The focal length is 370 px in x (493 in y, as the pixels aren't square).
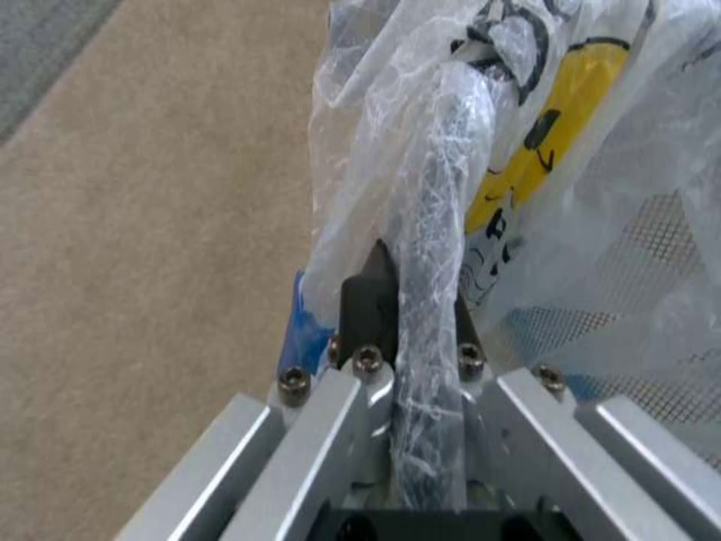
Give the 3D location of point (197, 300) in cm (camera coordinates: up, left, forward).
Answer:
(-2.3, 18.0, 40.4)

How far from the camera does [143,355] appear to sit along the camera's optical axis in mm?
378

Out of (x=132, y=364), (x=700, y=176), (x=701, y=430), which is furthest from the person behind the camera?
(x=132, y=364)

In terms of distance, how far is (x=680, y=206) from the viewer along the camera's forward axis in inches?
6.81

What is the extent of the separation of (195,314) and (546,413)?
0.39 meters

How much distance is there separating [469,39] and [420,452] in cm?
8.3

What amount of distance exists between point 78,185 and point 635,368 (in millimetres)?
549

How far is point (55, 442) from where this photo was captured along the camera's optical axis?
0.34 metres

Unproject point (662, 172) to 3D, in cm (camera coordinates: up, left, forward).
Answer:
(3.5, -14.1, 17.0)

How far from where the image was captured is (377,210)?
0.399 feet

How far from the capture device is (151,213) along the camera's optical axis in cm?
42.9

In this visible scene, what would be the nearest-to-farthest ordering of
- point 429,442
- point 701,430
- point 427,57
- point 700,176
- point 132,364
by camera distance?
1. point 429,442
2. point 427,57
3. point 700,176
4. point 701,430
5. point 132,364

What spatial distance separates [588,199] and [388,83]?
135mm

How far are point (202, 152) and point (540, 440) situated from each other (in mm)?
478

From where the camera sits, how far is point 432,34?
10.9cm

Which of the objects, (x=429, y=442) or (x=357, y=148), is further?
(x=357, y=148)

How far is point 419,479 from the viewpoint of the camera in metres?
0.09

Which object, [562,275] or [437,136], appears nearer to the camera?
[437,136]

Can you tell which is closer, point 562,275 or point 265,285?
point 562,275

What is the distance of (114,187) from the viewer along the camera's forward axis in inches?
17.03

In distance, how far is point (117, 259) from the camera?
0.41 meters

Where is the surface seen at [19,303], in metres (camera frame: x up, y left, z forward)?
(-0.023, 0.354, 0.378)

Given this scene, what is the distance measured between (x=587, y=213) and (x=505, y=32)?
0.430 ft
